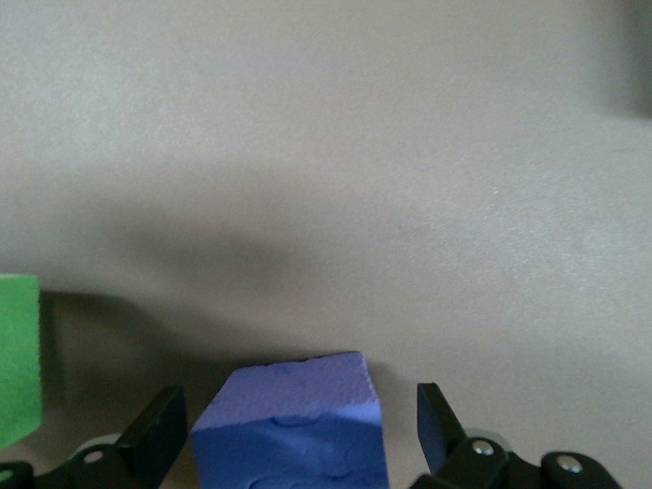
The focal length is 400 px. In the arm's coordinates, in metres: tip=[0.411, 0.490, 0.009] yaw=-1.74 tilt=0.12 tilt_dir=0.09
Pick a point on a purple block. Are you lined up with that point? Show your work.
Purple block: at (296, 433)
Where the gripper would land: (302, 389)
Offset right in the picture ≈ 0.002 m
Offset up in the picture ≈ 0.003 m
Picture right, in the arm's axes = (cos(yaw), sin(yaw)) = (cos(-1.74), sin(-1.74)) = (-0.168, -0.986)
Picture up, in the arm's axes = (-sin(yaw), cos(yaw)) = (0.986, -0.168)
Move = offset right × picture right + offset up × picture up = 0.002 × (-0.168, -0.986) + 0.003 × (0.986, -0.168) = (0.003, -0.002) m
New position = tip + move = (0.411, 0.490) + (0.003, -0.002) = (0.414, 0.488) m
Distance to move = √(0.003² + (-0.002)²) = 0.004 m
Lined up (within 0.02 m)? 0.004 < 0.02, so yes
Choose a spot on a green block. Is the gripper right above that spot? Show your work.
Green block: at (18, 368)
Where the gripper would land: (302, 389)
Offset right in the picture ≈ -0.107 m
Offset up in the picture ≈ 0.014 m
Picture right, in the arm's axes = (cos(yaw), sin(yaw)) = (cos(-1.74), sin(-1.74)) = (-0.168, -0.986)
Picture up, in the arm's axes = (-sin(yaw), cos(yaw)) = (0.986, -0.168)
Move = offset right × picture right + offset up × picture up = -0.107 × (-0.168, -0.986) + 0.014 × (0.986, -0.168) = (0.032, 0.103) m
New position = tip + move = (0.411, 0.490) + (0.032, 0.103) = (0.443, 0.593) m
Distance to move = √(0.032² + 0.103²) = 0.108 m
Lined up (within 0.02 m)? 0.108 ≥ 0.02, so no
